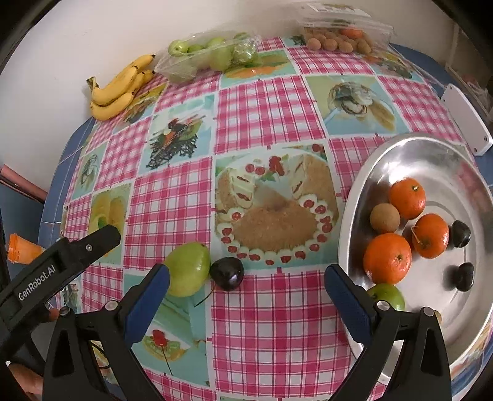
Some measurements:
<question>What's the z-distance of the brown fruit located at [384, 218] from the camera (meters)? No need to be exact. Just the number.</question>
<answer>0.12</answer>
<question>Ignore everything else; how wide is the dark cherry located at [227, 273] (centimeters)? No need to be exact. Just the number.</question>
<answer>3</answer>
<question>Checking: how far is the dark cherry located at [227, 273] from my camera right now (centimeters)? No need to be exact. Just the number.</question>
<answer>14</answer>
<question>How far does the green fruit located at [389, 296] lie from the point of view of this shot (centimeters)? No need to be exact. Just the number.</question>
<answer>8</answer>
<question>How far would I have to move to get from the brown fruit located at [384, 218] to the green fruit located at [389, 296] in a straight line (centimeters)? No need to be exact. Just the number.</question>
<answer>6</answer>
